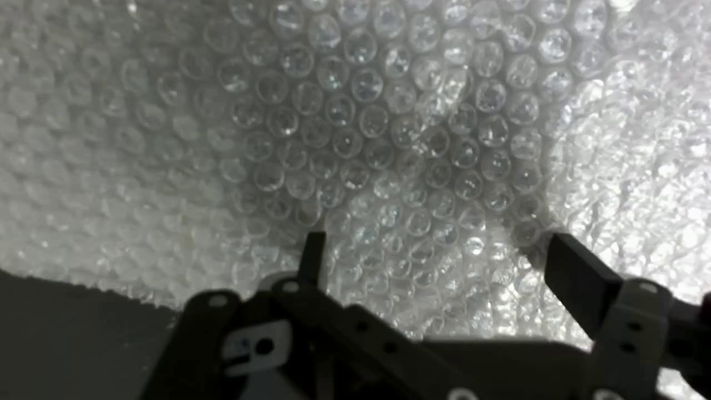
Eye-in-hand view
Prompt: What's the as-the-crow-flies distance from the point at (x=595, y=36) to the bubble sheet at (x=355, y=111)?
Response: 8.2 cm

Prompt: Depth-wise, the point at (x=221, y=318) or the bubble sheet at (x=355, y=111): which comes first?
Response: the point at (x=221, y=318)

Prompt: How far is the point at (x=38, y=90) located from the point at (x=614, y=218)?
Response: 21.5 cm

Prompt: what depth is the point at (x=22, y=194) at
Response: 15.7 cm

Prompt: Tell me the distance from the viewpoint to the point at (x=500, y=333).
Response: 17.2 cm

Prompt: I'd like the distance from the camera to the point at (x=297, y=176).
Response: 15.2 cm

